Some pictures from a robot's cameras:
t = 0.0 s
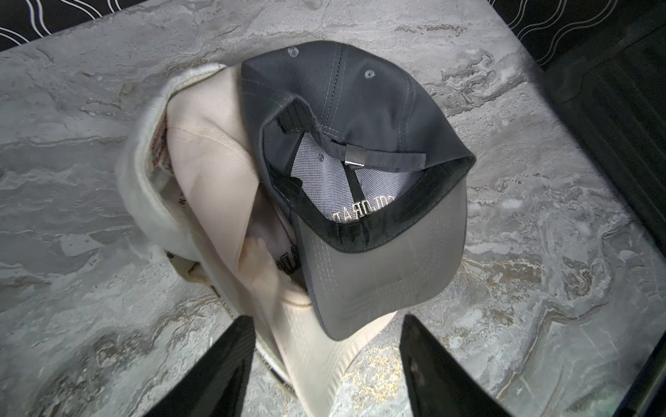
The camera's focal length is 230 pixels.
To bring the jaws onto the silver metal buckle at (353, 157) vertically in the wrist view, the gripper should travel 1.6 cm up.
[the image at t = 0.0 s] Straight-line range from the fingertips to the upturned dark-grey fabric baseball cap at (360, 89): 17.5 cm.
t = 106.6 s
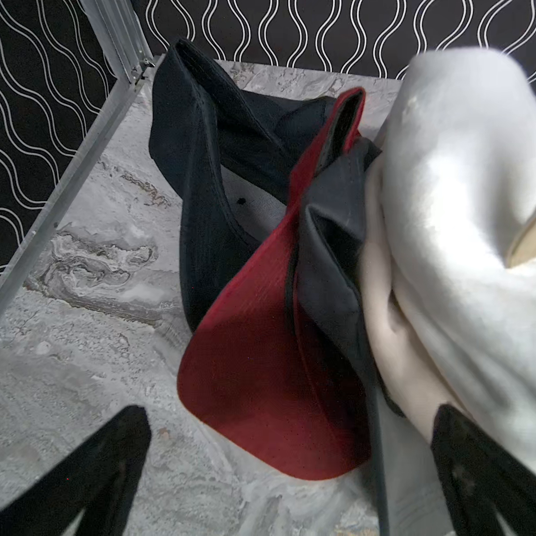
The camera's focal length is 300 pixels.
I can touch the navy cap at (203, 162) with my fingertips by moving 5.1 cm to the left, 5.4 cm up and 11.4 cm forward.
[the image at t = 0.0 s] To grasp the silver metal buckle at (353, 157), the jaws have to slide right.
